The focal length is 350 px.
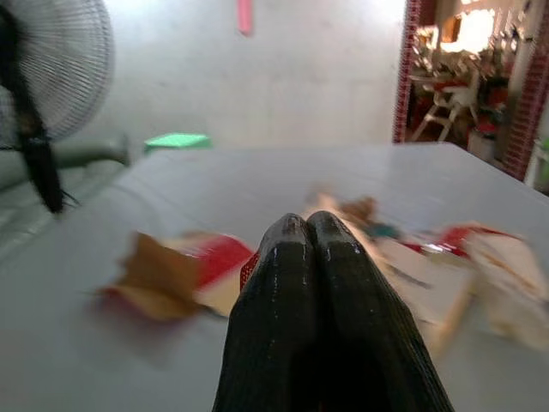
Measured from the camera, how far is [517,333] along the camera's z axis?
0.25m

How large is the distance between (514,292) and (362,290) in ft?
0.91

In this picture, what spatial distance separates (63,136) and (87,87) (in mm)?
131

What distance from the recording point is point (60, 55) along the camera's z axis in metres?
0.67

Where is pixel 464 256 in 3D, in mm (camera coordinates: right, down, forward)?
(191, 54, 347)

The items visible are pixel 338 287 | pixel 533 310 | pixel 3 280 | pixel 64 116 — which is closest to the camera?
pixel 338 287

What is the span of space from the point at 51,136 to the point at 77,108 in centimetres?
9.3

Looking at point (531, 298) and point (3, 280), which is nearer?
point (531, 298)

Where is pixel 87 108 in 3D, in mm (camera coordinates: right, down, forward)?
(-390, -196, 719)

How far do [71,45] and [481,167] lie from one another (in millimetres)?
872

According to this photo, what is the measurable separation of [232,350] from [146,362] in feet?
0.80

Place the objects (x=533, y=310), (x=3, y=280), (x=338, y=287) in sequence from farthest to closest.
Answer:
(x=3, y=280) → (x=533, y=310) → (x=338, y=287)

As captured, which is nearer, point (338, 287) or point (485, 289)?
point (338, 287)

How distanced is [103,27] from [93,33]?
0.89 inches

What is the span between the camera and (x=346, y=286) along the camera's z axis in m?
0.06

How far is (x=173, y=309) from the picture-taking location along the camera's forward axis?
306 mm

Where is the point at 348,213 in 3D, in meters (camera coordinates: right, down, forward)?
(0.087, 0.012, 0.406)

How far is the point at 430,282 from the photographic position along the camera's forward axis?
1.068ft

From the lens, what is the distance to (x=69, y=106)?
0.72 meters

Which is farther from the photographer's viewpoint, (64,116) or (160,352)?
(64,116)

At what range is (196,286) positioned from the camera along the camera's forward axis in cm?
31.7

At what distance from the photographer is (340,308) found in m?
0.06

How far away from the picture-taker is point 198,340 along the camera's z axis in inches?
11.14
